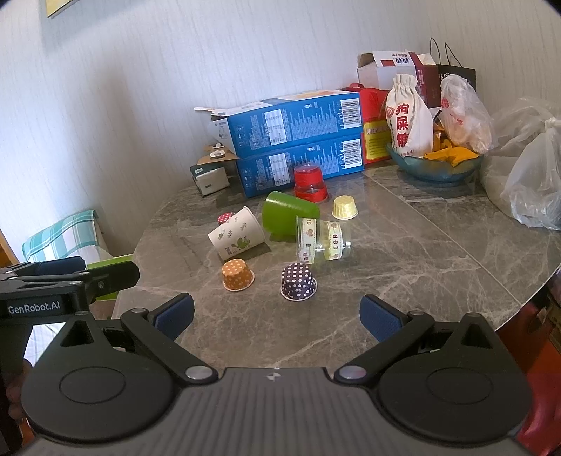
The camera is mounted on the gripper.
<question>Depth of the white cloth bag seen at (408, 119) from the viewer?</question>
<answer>Roughly 444 millimeters</answer>
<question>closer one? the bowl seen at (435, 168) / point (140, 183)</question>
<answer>The bowl seen at (435, 168)</answer>
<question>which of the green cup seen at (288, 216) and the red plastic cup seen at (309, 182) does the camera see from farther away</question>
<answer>The red plastic cup</answer>
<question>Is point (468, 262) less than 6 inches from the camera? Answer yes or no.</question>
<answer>No</answer>
